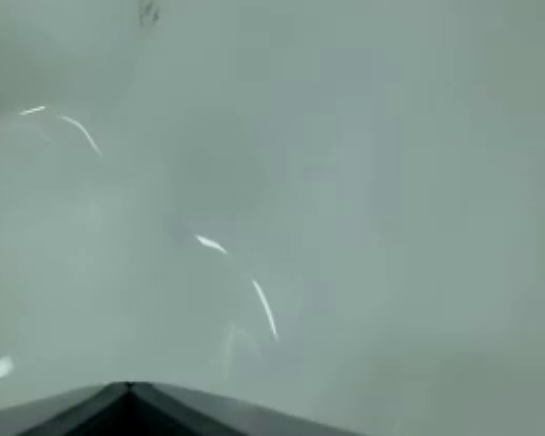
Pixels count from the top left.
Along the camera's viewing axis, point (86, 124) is 17.8 in out.
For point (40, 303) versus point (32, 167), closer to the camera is point (40, 303).
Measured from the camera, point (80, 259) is 15.2 in away.
